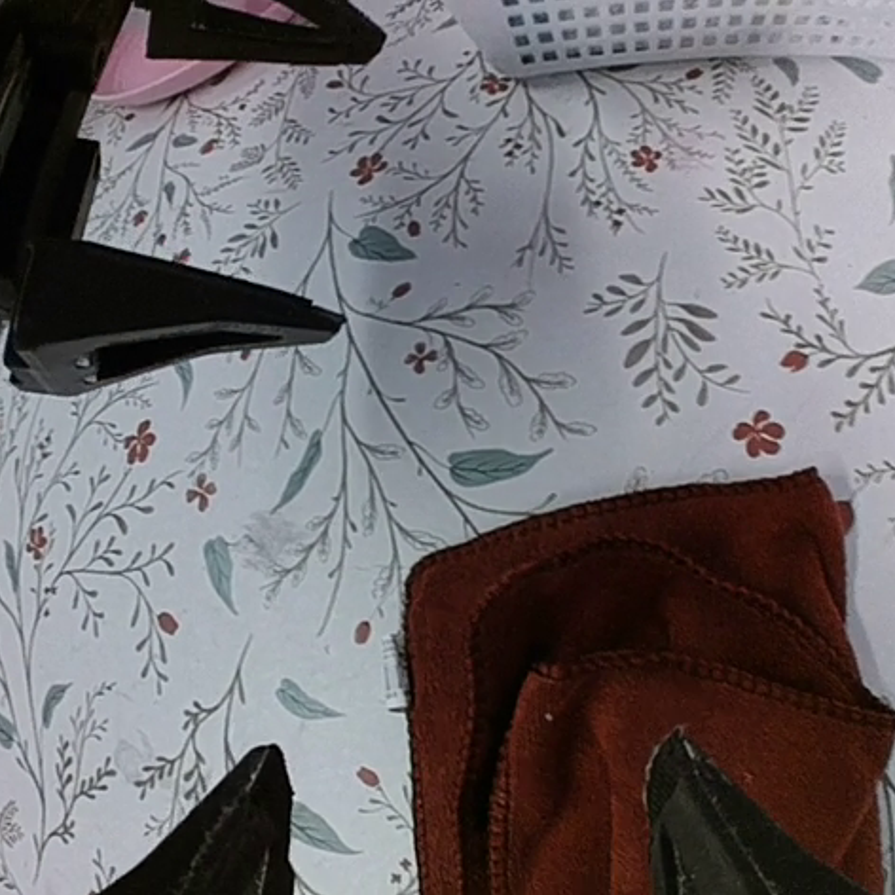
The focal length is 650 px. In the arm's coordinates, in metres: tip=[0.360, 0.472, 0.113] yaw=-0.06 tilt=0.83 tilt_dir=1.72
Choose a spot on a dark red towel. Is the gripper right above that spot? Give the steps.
Dark red towel: at (586, 630)
Going straight down, the gripper lands at: (533, 735)
Gap right in the image ~ 0.015 m
Gap up in the image ~ 0.028 m
Image right, in the arm's axes = (cos(yaw), sin(yaw)) = (cos(-0.06), sin(-0.06)) = (0.998, -0.060)
Image up, in the arm's axes = (-sin(yaw), cos(yaw)) = (0.060, 0.998)
Move = gap right * image right + gap up * image up = 0.015 * (0.998, -0.060) + 0.028 * (0.060, 0.998) = (0.017, 0.027) m
Goal = tip + move = (0.360, 0.472) + (0.017, 0.027) = (0.377, 0.499) m
Length of the move = sqrt(0.017**2 + 0.027**2) = 0.032 m
Lined up (within 0.02 m)? 0.032 >= 0.02, so no
